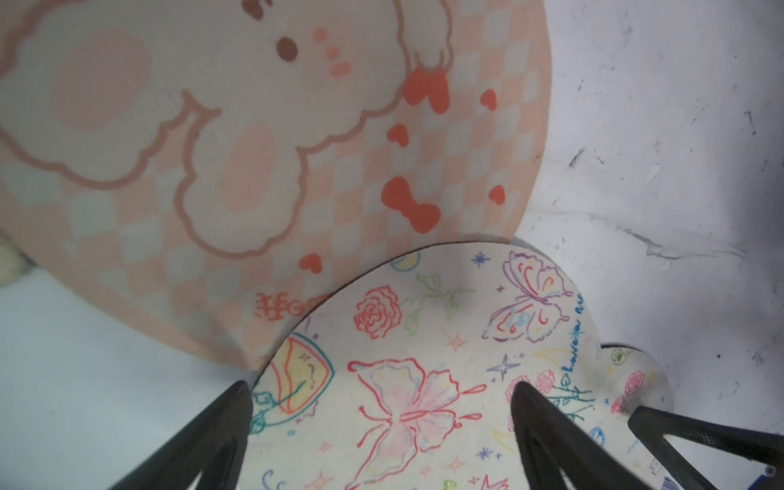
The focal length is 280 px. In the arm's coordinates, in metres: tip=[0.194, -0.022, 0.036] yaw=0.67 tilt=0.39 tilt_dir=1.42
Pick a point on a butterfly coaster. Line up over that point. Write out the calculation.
Butterfly coaster: at (403, 340)
Going straight down, the gripper lands at: (374, 364)
Gap right in the picture ≈ 0.013 m
Gap up in the picture ≈ 0.008 m
Picture right, in the arm's axes = (cos(yaw), sin(yaw)) = (cos(0.67), sin(0.67)) = (0.784, 0.621)
Picture up, in the arm's axes = (-sin(yaw), cos(yaw)) = (-0.621, 0.784)
Move = gap right × picture right + gap up × picture up = 0.013 × (0.784, 0.621) + 0.008 × (-0.621, 0.784) = (0.005, 0.014) m
Goal = tip + move = (0.194, -0.022) + (0.005, 0.014) = (0.199, -0.008) m
Length of the move = √(0.005² + 0.014²) = 0.015 m
Lined up before moving (within 0.02 m)? 0.015 < 0.02, so yes
